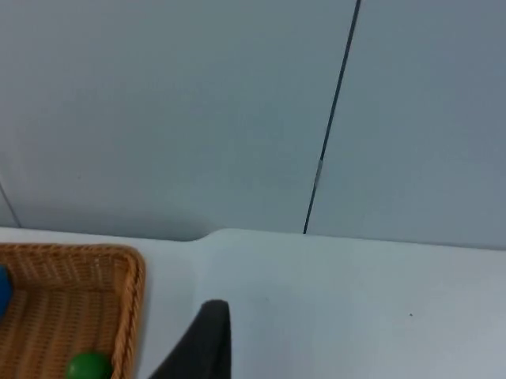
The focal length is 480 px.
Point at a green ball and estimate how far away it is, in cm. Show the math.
Position in the image: (88, 367)
Edges: (68, 365), (111, 365)
Size in the image = 111 - 68 = 43 px
Physical size: about 4.2 cm
Depth = focal length * physical size / size in the image = 480 * 4.2 / 43 = 46.9 cm
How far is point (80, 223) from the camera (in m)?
0.683
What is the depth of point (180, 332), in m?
0.563
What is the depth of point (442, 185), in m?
0.572
